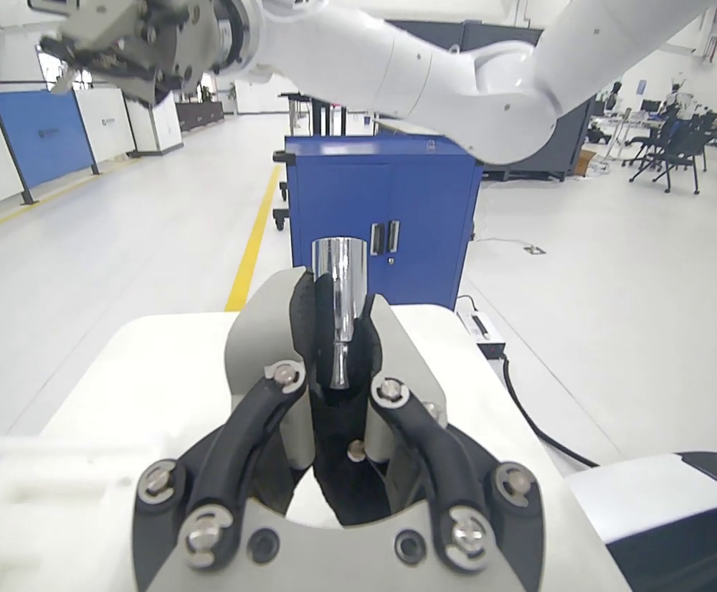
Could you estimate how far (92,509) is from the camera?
0.916ft

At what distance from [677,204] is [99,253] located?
17.882 feet

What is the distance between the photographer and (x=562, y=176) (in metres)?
4.512

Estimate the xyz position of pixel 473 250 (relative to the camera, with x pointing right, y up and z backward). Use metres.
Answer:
(0.842, 0.335, -2.556)

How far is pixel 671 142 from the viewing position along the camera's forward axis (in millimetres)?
4452

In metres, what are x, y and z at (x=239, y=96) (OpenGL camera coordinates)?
(-2.335, 3.908, -6.588)

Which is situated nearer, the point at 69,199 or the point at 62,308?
the point at 62,308

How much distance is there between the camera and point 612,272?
2.269 metres

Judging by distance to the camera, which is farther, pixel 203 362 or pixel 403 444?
pixel 203 362

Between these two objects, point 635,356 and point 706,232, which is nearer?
point 635,356

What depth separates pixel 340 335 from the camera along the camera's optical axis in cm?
11.2

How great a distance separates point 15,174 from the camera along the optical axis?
3.046m

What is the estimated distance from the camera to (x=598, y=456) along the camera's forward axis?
3.578ft

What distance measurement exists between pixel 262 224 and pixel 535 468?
8.917 feet

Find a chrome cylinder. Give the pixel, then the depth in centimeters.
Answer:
(335, 265), 11.7 centimeters

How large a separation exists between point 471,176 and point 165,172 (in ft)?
15.227

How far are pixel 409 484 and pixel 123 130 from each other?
6380 mm

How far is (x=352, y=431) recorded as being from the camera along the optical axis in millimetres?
105
